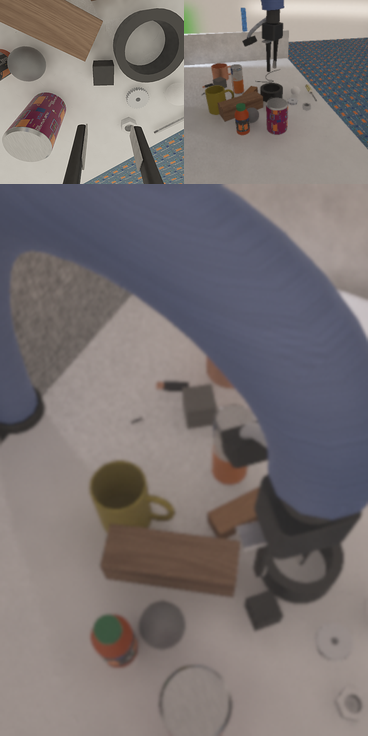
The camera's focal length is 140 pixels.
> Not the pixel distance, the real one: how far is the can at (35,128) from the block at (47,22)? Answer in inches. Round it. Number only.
6
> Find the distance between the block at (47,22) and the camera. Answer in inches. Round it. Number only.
7
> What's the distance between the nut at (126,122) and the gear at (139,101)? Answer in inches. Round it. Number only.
2
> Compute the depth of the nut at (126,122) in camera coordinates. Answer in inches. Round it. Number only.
12
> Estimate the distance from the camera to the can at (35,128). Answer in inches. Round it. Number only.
8
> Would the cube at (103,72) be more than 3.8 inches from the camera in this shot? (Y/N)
Y
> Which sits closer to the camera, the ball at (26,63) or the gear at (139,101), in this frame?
ball
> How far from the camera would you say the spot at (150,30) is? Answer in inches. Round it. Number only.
9
